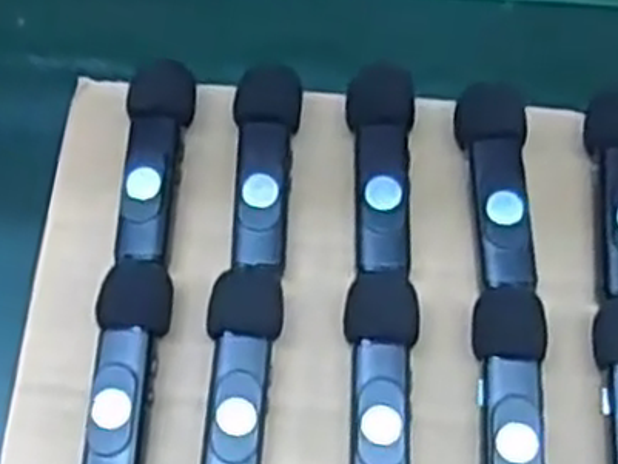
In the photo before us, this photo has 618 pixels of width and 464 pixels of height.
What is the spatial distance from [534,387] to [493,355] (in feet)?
0.04

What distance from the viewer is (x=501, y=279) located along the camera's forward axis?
29.0 centimetres

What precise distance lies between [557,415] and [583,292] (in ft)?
0.12

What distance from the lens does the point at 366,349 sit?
0.28 m

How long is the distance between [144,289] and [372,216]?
66 millimetres

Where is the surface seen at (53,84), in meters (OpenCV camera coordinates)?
(-0.085, -0.049, 0.344)

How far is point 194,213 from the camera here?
12.15 inches

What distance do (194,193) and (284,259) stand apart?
0.124 ft

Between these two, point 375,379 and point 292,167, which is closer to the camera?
point 375,379

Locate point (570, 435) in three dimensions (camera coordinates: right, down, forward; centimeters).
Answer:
(7.0, 5.5, 28.3)

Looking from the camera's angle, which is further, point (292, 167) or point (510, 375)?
point (292, 167)

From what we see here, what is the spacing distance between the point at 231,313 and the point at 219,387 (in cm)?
2.2

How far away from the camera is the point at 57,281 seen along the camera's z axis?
0.30 meters

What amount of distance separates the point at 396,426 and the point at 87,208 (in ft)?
0.37

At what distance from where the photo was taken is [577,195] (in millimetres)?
307

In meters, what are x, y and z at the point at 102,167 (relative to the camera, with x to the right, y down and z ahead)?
(-0.063, -0.019, 0.315)

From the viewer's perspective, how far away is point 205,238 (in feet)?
1.01

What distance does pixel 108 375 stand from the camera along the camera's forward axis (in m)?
0.27

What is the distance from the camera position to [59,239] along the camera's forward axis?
30.5 cm

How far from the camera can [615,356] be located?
0.28 m
